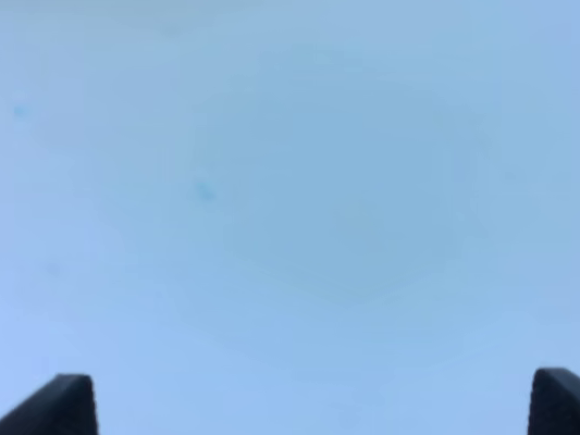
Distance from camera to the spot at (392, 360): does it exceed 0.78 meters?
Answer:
no
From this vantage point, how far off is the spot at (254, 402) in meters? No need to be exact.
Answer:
0.34 meters
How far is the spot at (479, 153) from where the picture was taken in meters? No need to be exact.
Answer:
0.34 meters
